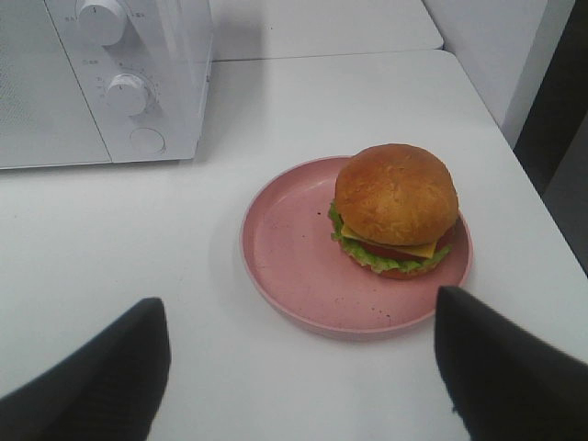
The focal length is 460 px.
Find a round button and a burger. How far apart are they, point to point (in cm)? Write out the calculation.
Round button: at (103, 18), depth ~ 36.7 cm
Burger: at (392, 213), depth ~ 32.7 cm
Gap across the image ~ 26.9 cm
Depth gap = 36.7 - 32.7 = 4.0 cm
Straight-line distance = sqrt(gap across the image**2 + depth gap**2) = sqrt(26.9**2 + 4.0**2) = 27.2 cm
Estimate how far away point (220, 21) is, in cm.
72.4
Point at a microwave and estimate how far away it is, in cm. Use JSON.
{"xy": [105, 77], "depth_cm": 42.3}
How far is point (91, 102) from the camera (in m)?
0.44
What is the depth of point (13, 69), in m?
0.41
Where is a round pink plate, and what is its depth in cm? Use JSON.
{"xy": [300, 270], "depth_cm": 39.8}
